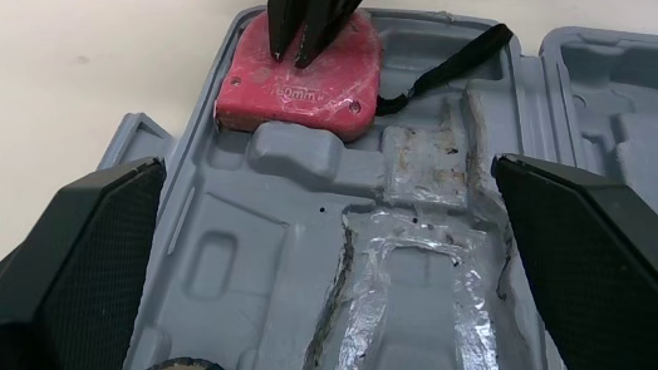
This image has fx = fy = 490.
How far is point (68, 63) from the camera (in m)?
0.252
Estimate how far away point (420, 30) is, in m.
0.208
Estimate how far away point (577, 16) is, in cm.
23.4
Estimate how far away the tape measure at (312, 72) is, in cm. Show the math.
Physical size ≈ 5.9 cm
Opposite edges: (231, 64), (380, 79)
Apparent size = √((380 - 231)² + (79 - 64)²) = 150 px
Depth = focal length × physical size / apparent size = 490 × 5.9 / 150 = 19.3 cm
